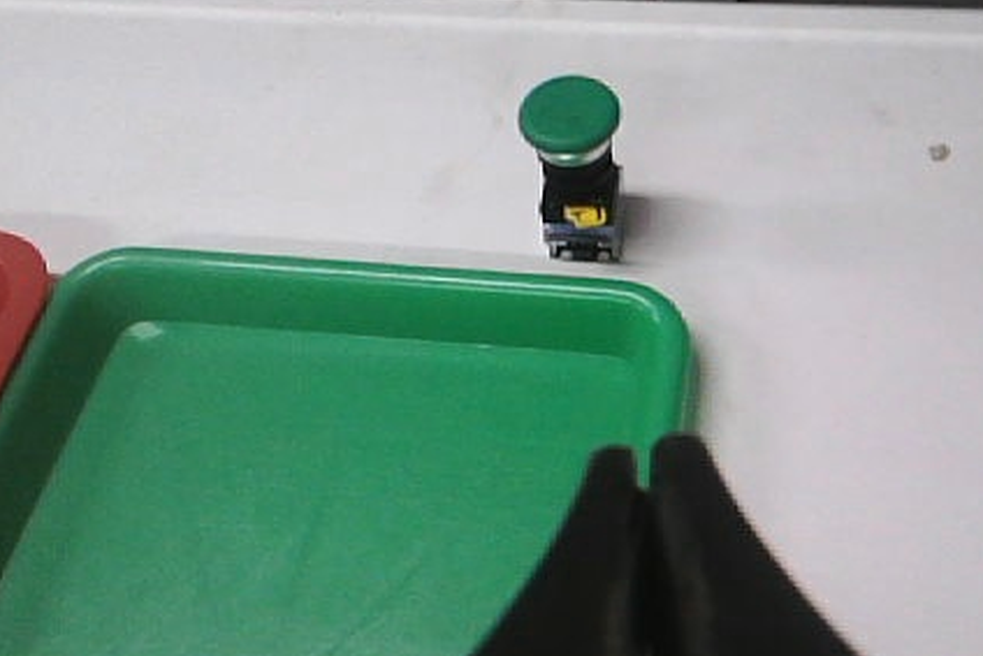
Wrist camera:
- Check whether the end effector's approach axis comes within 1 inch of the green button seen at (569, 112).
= no
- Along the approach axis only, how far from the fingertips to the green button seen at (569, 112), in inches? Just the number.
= 12.2
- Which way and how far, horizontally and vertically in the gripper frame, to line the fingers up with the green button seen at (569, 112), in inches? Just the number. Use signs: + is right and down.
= [-1.2, 1.6]
